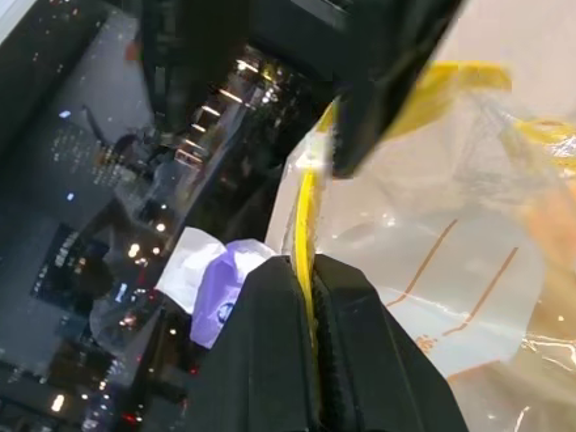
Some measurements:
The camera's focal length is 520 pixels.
Range to the point at column 4, row 7 (mm)? Reply in plain English.

It's roughly 715 mm from the lens.

how far away is the point at column 206, row 15 from the camera in this shot
[mm] Reply in plain English.

I'd estimate 105 mm.

Estimate the distance that separates the point at column 411, row 36 and the point at column 206, row 15. [mm] Reply in plain English.

Straight line: 44 mm.

Estimate the camera's range to the point at column 411, row 36. [mm] Reply in plain English.

84 mm, roughly.

what depth is the point at column 200, row 81 at
[mm] Reply in plain English.

106 mm.

